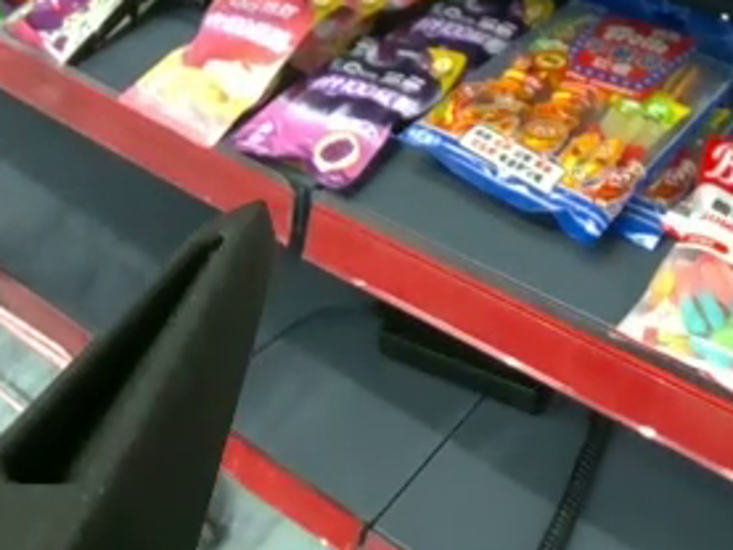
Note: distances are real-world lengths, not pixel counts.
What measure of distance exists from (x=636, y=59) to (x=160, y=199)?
829 mm

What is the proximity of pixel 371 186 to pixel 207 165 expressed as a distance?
0.14 m

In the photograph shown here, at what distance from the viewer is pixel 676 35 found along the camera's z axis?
607mm

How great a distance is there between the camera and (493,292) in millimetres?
522

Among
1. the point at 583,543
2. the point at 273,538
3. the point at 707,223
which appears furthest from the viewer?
the point at 273,538

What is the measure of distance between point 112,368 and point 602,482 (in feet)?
2.72

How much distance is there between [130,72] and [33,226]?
1.959 ft

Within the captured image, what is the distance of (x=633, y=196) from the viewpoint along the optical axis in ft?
1.74

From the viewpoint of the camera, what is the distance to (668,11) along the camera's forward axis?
625 mm

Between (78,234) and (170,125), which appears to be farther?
(78,234)

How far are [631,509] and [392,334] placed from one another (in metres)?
0.33

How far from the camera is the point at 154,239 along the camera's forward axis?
4.036 ft

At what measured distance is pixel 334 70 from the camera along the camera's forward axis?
69.0 centimetres

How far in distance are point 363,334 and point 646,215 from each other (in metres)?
0.56

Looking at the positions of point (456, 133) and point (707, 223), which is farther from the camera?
point (456, 133)

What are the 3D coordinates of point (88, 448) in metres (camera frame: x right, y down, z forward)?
(-0.026, 0.017, 0.093)

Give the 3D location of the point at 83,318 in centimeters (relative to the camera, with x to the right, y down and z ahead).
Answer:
(-33.5, 5.3, 116.3)

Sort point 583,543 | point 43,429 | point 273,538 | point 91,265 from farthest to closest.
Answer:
point 91,265
point 273,538
point 583,543
point 43,429

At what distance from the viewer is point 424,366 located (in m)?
0.99

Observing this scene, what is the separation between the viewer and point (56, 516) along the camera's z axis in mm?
83

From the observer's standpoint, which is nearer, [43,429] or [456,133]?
[43,429]

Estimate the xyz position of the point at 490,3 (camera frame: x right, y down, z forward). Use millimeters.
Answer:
(105, -225, 718)

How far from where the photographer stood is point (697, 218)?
48.8cm
